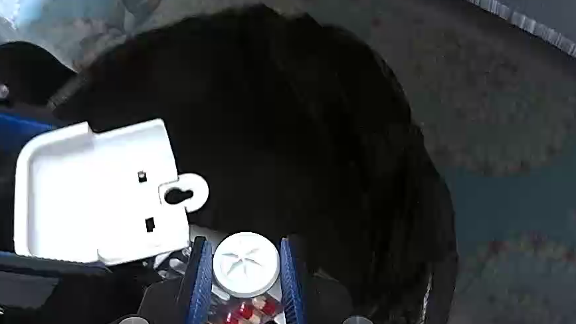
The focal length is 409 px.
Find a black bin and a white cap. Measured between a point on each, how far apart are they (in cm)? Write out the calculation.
Black bin: at (321, 132), depth ≈ 19.3 cm
White cap: at (246, 263), depth ≈ 12.1 cm
Offset across the image ≈ 5.5 cm
Depth offset = 19.3 - 12.1 = 7.2 cm
Straight-line distance = sqrt(offset across the image^2 + depth offset^2) = sqrt(5.5^2 + 7.2^2) = 9.1 cm
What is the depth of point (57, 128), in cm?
14.5
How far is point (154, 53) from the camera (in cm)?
22.1
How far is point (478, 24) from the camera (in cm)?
6.7
